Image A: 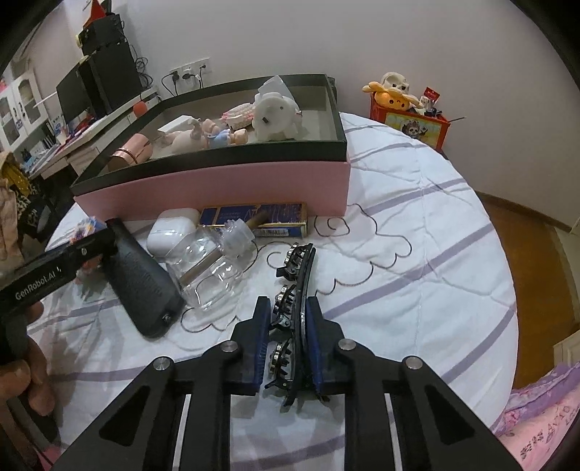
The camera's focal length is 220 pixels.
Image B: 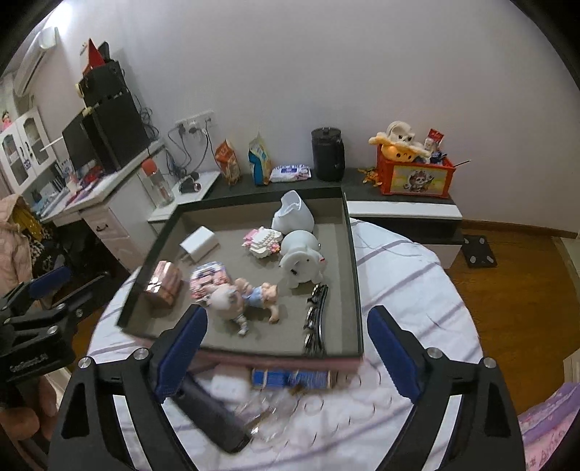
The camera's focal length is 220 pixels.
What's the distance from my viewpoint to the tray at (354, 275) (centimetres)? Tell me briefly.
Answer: The depth of the tray at (354, 275) is 21.6 centimetres.
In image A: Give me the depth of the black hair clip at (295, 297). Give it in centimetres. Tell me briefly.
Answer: The black hair clip at (295, 297) appears at a camera distance of 11.5 centimetres.
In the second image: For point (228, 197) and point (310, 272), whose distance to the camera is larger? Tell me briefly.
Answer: Looking at point (228, 197) and point (310, 272), the one further back is point (228, 197).
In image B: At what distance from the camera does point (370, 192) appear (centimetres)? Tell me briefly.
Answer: Point (370, 192) is at a depth of 88.7 centimetres.
